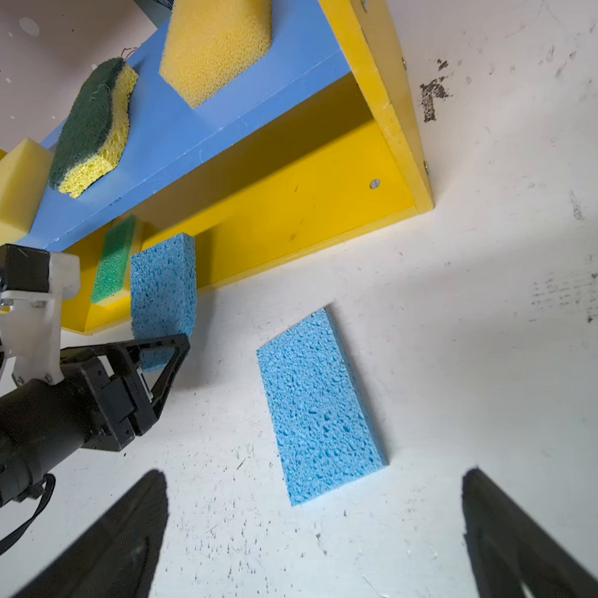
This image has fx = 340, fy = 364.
**Counting pixel rows from the top of the image, which of the yellow sponge located at (221,32) or the green sponge located at (94,131) has the higher row index?**
the green sponge

**After rotating the image 180 degrees, would the green sponge located at (94,131) be shown higher than the yellow sponge located at (221,32)?**
yes

**Does nudging the blue sponge located at (331,451) on its right side, as the camera sees it, move it farther or closer, relative to the green sponge located at (94,131)?**
closer

**Horizontally in the camera view, the space between the yellow sponge located at (221,32) and the green sponge located at (94,131) lies on which side of the green sponge located at (94,131), right or left?**
right

